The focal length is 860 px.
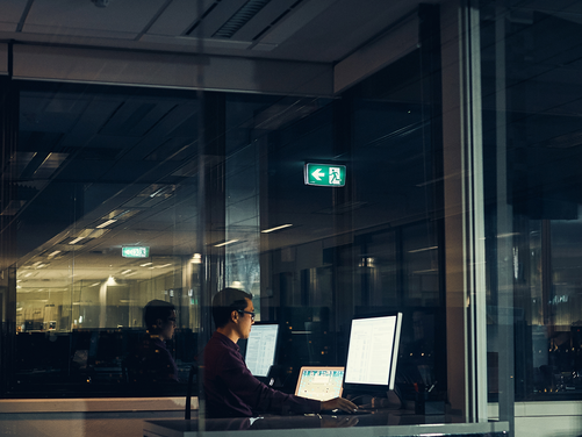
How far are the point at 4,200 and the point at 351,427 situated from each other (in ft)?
8.88

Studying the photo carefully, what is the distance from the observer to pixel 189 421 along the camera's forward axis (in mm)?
4080

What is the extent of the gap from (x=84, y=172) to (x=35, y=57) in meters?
0.80

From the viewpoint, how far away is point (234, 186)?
5.65m

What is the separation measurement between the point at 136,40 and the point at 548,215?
282 centimetres

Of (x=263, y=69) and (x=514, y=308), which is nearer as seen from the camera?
(x=514, y=308)

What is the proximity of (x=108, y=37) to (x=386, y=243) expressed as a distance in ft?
7.25

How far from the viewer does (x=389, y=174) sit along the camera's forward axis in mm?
5288

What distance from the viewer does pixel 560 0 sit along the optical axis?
4586 mm

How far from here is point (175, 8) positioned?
5064mm

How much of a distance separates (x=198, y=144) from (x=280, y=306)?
4.26ft

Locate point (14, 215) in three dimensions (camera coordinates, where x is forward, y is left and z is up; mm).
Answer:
(5296, 1689, 18)

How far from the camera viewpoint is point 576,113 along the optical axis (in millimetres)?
4681

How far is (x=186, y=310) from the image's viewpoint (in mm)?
5407

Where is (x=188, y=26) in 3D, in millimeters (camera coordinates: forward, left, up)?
(5329, 632, 1190)

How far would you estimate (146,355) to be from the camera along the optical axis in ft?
18.2

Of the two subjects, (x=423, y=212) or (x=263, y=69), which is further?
(x=263, y=69)

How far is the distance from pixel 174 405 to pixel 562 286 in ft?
8.36

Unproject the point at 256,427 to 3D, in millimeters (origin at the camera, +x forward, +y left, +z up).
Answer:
(3783, 152, -911)

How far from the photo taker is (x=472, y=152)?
467 centimetres
